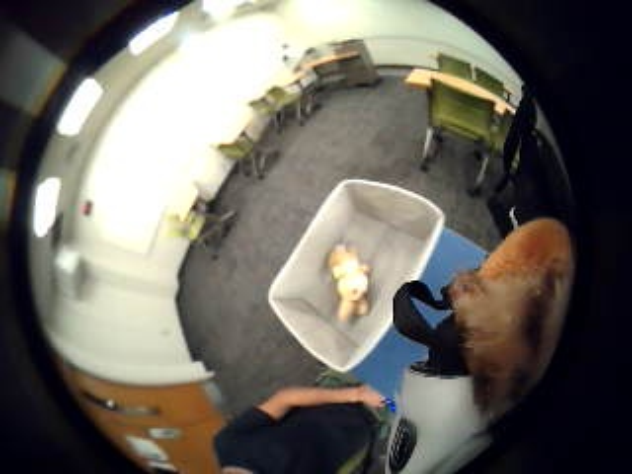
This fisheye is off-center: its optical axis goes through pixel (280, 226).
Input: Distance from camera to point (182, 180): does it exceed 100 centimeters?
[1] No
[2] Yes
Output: 2
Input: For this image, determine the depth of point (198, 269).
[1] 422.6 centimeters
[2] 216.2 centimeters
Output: 2
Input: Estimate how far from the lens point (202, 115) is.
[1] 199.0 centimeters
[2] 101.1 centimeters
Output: 1
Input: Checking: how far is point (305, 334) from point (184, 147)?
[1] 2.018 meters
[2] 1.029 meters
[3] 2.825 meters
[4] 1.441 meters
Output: 3
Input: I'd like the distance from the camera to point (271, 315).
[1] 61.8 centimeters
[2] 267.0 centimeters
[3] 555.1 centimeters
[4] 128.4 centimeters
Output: 4
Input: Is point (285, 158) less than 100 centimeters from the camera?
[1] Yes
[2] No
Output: 2
